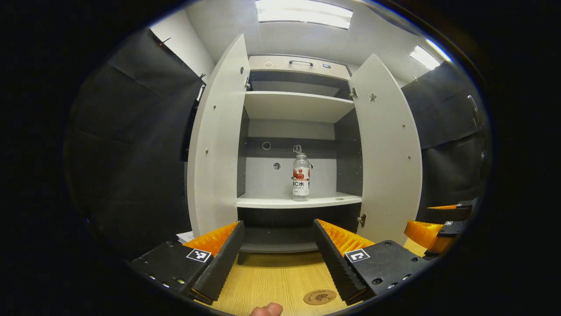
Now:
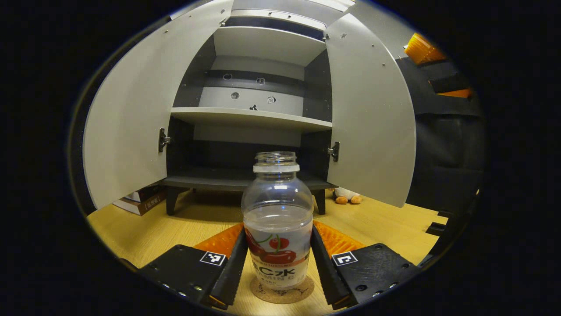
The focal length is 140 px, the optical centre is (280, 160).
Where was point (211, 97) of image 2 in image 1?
[255, 170]
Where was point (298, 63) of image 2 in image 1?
[327, 121]
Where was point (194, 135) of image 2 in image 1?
hidden
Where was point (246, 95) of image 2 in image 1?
[286, 165]
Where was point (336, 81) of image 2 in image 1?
[366, 159]
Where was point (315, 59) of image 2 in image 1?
[344, 117]
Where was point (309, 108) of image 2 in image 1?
[342, 172]
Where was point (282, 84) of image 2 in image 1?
[316, 149]
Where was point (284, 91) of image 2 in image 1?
[318, 156]
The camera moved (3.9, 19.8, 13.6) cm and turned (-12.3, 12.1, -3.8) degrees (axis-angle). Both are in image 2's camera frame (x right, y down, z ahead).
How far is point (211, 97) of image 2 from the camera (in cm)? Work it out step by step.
Same point in image 1: (255, 170)
Lens distortion: too large to triangulate
Depth ≈ 51.2 cm
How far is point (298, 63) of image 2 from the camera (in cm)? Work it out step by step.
Same point in image 1: (327, 121)
Lens distortion: too large to triangulate
Depth ≈ 57.7 cm
